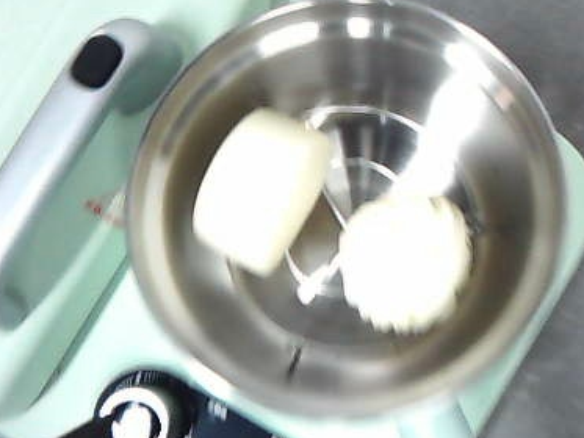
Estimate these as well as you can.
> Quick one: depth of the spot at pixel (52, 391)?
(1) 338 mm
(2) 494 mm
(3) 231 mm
1
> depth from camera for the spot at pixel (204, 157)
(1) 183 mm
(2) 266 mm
2
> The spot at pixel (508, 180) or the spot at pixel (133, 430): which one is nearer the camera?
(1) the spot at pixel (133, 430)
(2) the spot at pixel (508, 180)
2
